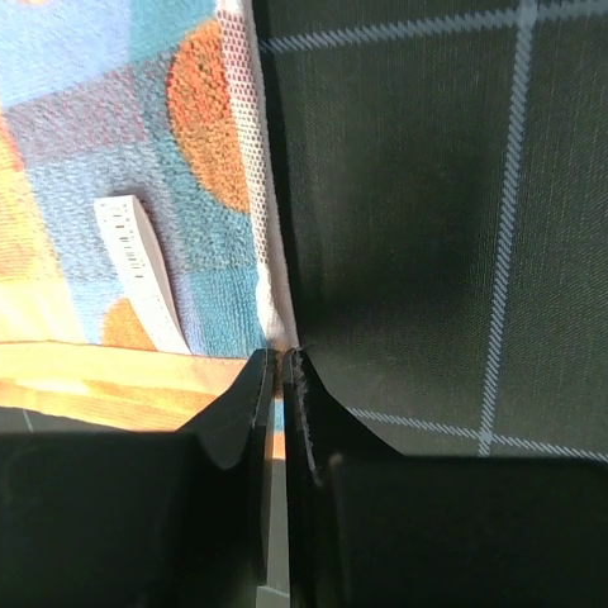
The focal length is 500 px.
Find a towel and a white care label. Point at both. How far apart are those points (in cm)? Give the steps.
Towel: pixel (71, 190), depth ≈ 15.7 cm
White care label: pixel (141, 272), depth ≈ 15.6 cm
Gap in the image plane ≈ 3.5 cm
Depth gap = 15.7 - 15.6 = 0.1 cm
Total distance = √(gap in the image plane² + depth gap²) = √(3.5² + 0.1²) = 3.5 cm
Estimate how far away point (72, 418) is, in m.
0.21
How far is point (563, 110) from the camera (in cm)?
10.9
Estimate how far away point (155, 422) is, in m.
0.19
